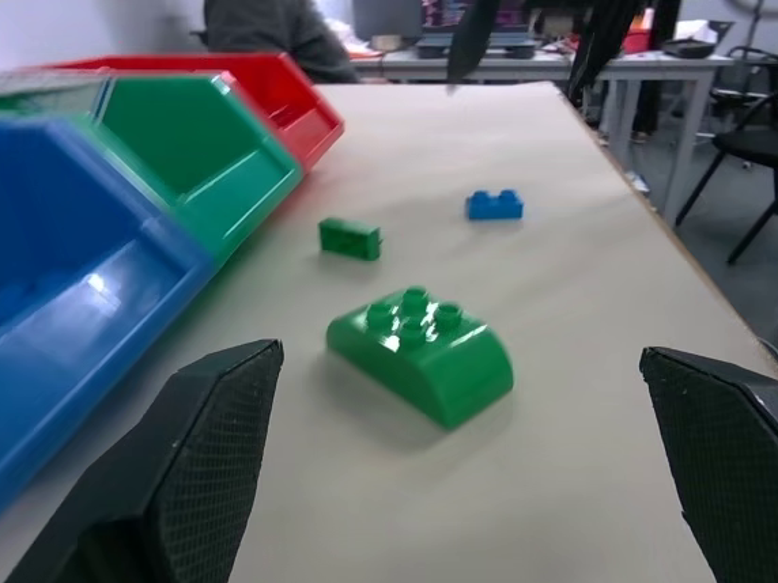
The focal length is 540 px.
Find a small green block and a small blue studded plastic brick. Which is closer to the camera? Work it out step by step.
Small green block: at (342, 237), depth ≈ 27.0 cm
Small blue studded plastic brick: at (482, 207), depth ≈ 30.9 cm
Compare the depths: 27.0 < 30.9
Closer: small green block
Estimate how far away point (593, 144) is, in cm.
45.2
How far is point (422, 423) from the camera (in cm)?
16.9
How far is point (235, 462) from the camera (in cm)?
7.7
